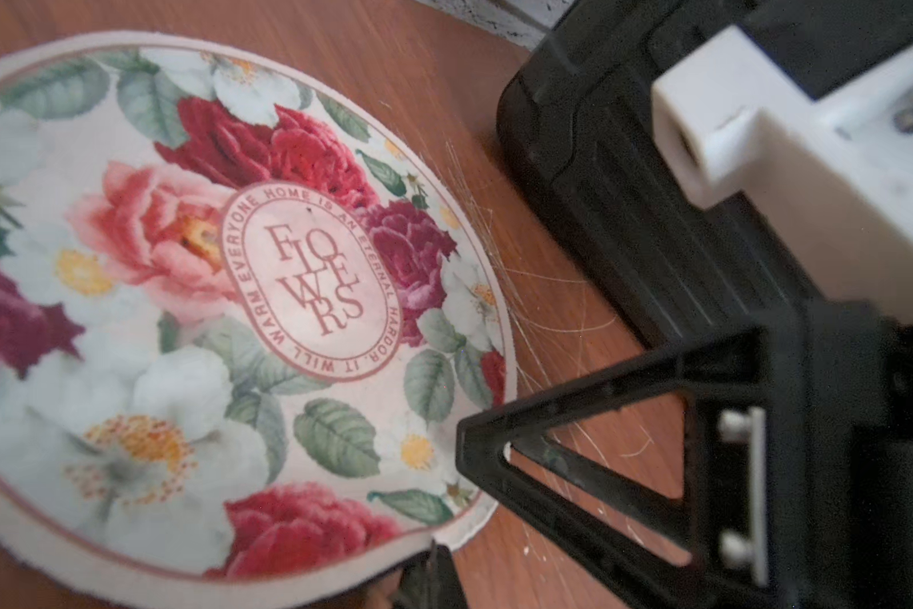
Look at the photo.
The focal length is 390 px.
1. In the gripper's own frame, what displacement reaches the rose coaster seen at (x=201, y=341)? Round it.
0.06 m left, then 0.04 m up, then 0.02 m forward.
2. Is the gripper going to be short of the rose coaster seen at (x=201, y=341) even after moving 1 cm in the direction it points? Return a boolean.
True
